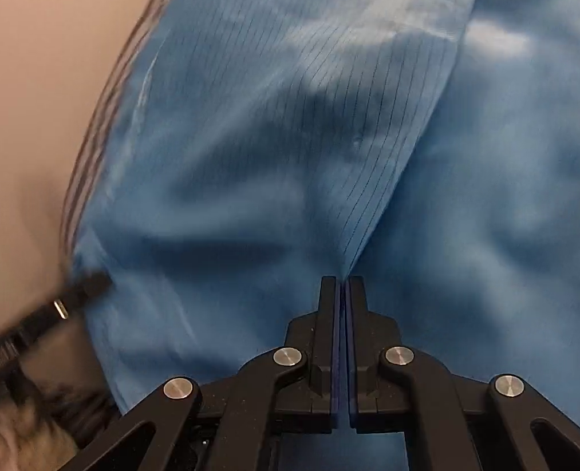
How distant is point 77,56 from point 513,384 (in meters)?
0.406

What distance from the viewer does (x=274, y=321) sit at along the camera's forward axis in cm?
13.3

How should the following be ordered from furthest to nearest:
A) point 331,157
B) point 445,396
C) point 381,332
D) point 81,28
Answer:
1. point 81,28
2. point 331,157
3. point 381,332
4. point 445,396

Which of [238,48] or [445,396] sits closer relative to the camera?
[445,396]

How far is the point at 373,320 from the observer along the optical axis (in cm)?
9.3

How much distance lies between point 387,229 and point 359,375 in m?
0.057

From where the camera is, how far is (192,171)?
0.157 metres

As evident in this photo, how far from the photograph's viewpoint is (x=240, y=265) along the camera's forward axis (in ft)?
0.477

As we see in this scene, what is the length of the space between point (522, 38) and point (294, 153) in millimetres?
102

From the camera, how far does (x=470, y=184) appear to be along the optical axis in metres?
0.102

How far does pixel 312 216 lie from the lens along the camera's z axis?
4.98 inches

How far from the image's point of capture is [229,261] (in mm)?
148

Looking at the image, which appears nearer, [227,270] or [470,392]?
[470,392]

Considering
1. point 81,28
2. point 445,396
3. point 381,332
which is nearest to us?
point 445,396

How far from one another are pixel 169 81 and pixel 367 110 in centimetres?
12.2

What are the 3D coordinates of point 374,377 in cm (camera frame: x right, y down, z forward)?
(1.8, 3.3, 7.5)

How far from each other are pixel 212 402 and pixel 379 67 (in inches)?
4.54

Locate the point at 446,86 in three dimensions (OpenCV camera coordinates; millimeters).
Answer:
(55, -53, 108)

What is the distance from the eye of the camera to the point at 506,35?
0.100 m

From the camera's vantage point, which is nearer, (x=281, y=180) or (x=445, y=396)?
(x=445, y=396)

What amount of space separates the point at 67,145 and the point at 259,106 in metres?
0.299

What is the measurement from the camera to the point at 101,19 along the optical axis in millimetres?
275

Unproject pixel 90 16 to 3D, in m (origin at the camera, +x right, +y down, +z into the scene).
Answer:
(-0.214, -0.208, 0.266)
